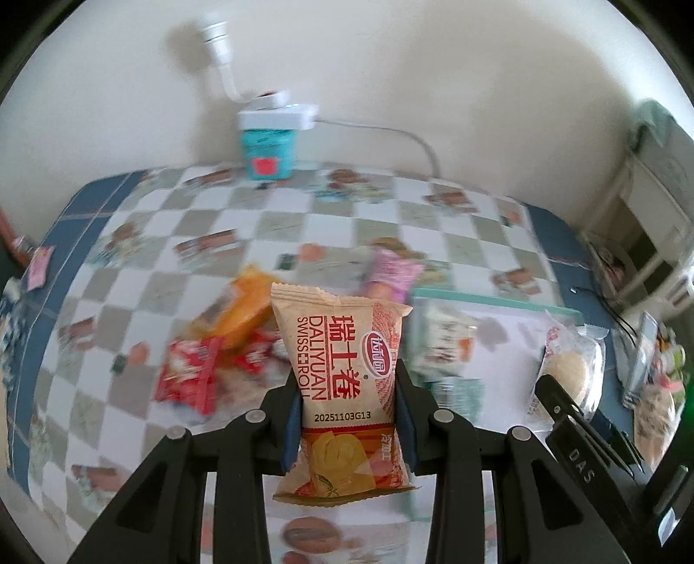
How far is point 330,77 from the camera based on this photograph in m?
0.315

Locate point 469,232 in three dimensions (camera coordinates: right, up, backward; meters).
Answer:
(0.199, 0.105, -0.389)

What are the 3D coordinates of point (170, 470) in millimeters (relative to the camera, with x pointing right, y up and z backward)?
(-48, -47, -49)

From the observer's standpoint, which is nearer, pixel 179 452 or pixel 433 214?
pixel 179 452

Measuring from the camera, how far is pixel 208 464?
0.207ft

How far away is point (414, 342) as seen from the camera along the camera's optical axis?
0.262 metres

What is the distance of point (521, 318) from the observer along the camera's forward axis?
307 mm

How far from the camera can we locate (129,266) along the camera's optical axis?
11.47 inches

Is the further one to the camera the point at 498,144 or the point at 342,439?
the point at 498,144

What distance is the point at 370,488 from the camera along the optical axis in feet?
0.278

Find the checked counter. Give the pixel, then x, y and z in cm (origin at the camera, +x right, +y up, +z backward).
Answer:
[143, 243], at (-30.9, 8.3, -31.6)

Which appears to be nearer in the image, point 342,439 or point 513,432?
point 513,432

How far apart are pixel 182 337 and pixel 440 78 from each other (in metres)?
0.522

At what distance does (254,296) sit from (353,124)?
0.347 metres

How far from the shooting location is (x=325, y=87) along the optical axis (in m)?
0.330

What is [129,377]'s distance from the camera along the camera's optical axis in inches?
8.52

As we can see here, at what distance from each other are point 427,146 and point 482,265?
0.245 meters

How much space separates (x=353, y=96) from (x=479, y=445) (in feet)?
1.529
